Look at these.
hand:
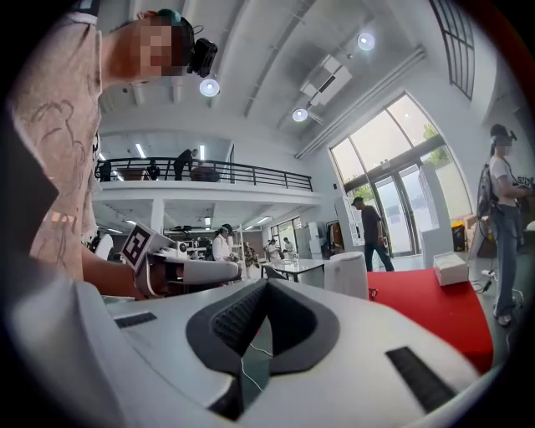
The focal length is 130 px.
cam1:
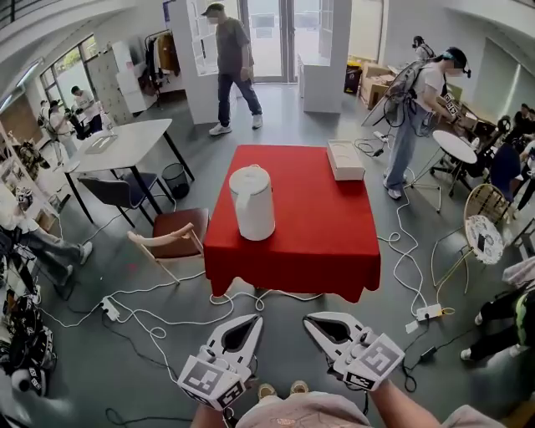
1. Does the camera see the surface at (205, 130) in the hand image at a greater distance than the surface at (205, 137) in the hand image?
no
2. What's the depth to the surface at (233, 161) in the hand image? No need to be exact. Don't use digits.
three hundred eighty-three centimetres
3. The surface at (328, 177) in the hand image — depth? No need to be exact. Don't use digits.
four hundred centimetres
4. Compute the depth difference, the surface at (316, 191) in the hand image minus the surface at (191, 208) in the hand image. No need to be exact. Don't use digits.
seventy-five centimetres
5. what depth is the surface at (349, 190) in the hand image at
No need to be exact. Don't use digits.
three hundred seventy-two centimetres
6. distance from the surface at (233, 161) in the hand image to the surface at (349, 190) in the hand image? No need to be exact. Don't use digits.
three hundred ninety-two centimetres
